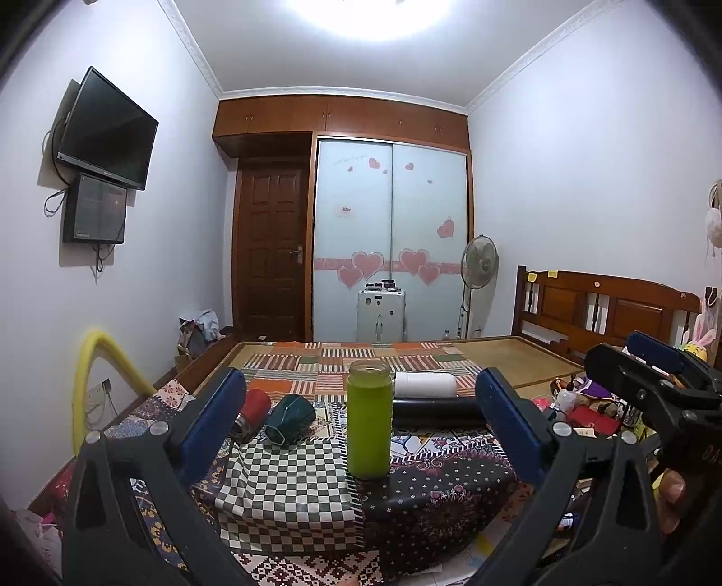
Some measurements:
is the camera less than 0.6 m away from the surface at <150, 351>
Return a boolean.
false
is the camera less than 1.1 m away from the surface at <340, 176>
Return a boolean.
false
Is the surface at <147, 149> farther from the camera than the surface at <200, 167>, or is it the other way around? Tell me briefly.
It's the surface at <200, 167>.
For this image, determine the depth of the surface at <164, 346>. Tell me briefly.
It's roughly 1.54 m from the lens.
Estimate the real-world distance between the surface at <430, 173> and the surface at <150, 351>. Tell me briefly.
Roughly 2.72 m.
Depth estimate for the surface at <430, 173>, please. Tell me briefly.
About 2.42 m from the camera.
